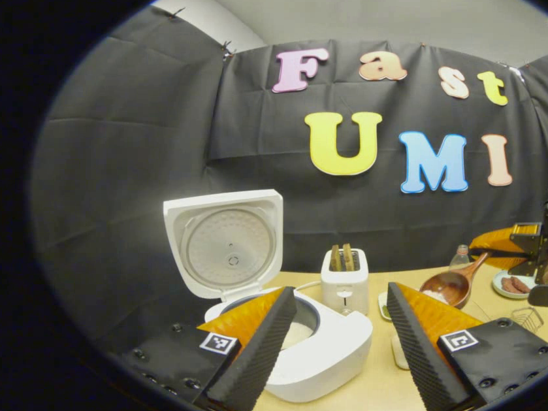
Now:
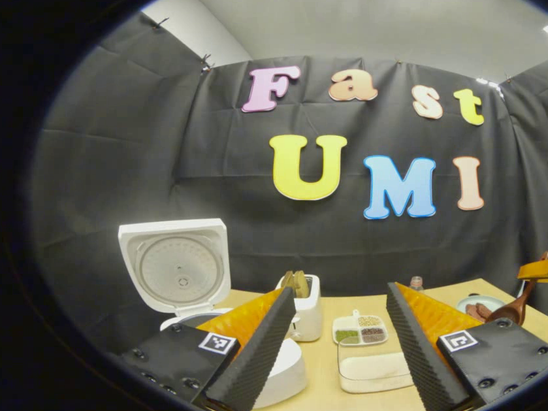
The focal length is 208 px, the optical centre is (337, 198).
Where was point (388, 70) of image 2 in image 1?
[413, 53]
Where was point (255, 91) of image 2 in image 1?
[285, 73]
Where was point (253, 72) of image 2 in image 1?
[279, 55]
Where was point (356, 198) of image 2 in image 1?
[393, 172]
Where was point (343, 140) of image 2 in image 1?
[378, 117]
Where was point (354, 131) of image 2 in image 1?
[387, 108]
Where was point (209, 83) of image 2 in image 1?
[234, 68]
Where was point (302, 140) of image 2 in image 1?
[338, 117]
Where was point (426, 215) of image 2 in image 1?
[459, 189]
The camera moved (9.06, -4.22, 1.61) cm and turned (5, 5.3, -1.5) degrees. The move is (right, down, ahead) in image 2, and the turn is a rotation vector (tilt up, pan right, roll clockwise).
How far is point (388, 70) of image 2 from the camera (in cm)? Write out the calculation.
Match in image 1: (413, 53)
Lens distortion: too large to triangulate
Depth by eye: about 98.1 cm
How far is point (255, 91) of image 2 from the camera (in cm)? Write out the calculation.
Match in image 1: (285, 73)
Lens distortion: too large to triangulate
Depth by eye: about 95.3 cm
